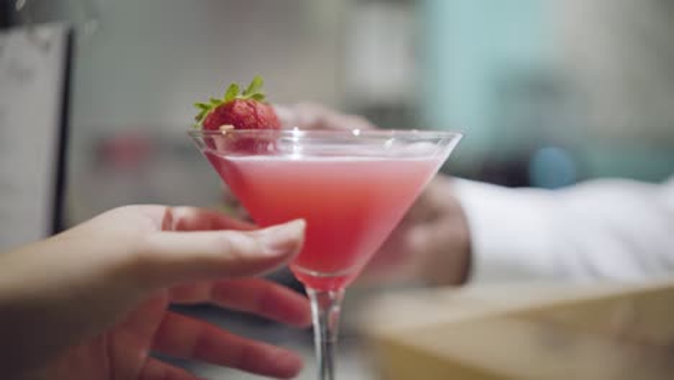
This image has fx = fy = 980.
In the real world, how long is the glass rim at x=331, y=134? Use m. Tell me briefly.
That's around 0.109 m.
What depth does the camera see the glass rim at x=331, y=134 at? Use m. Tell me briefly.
0.375 m from the camera.
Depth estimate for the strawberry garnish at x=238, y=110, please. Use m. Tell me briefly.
Its depth is about 0.363 m.
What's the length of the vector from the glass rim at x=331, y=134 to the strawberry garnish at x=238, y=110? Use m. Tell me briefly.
It comes to 0.037 m.
